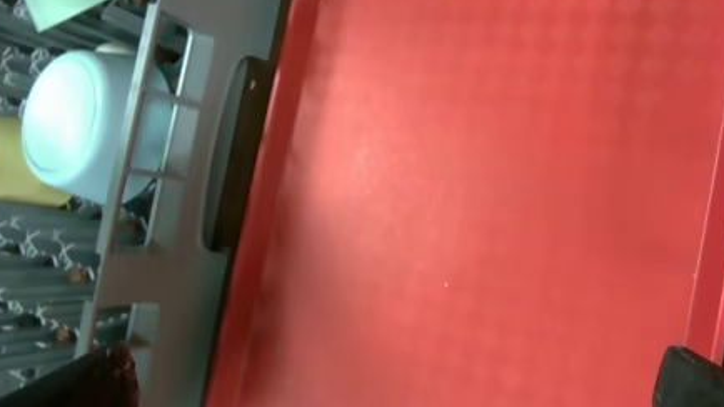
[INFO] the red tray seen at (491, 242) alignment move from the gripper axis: 5.5 centimeters to the right / 10.1 centimeters down
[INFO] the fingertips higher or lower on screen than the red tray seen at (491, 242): lower
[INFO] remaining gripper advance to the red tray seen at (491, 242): 20.4 centimeters
